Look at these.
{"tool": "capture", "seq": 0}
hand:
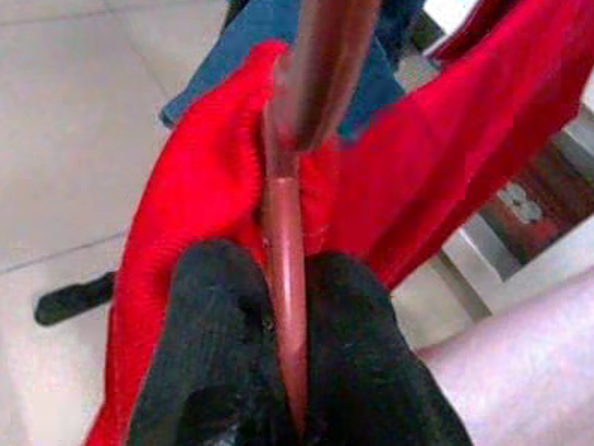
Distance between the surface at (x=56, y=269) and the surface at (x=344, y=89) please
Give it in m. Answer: ~0.939 m
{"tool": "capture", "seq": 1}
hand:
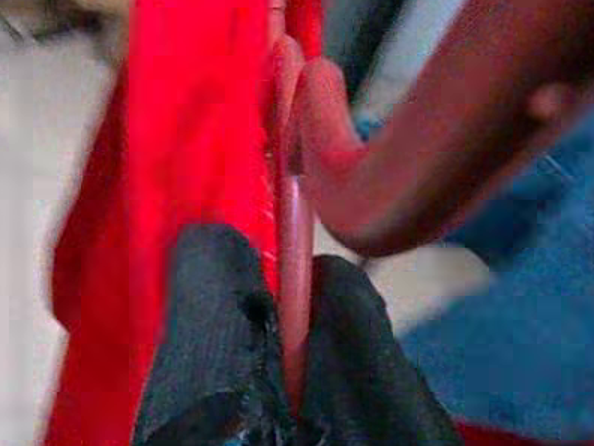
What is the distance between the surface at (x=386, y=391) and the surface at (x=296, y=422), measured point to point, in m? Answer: ~0.010 m
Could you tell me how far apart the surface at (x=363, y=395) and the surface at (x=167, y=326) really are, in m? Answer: ~0.024 m
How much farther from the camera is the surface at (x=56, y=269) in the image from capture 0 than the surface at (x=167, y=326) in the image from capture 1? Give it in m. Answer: 0.845 m
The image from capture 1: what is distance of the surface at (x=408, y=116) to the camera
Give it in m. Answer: ~0.060 m
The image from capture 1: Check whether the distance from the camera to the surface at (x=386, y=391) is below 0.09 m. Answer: yep
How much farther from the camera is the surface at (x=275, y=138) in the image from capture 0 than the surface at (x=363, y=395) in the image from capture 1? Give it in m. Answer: 0.023 m
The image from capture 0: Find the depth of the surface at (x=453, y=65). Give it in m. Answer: ~0.322 m
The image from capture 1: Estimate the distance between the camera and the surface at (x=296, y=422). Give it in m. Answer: ~0.062 m
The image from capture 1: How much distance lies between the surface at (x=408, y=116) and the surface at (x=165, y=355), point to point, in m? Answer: ~0.036 m
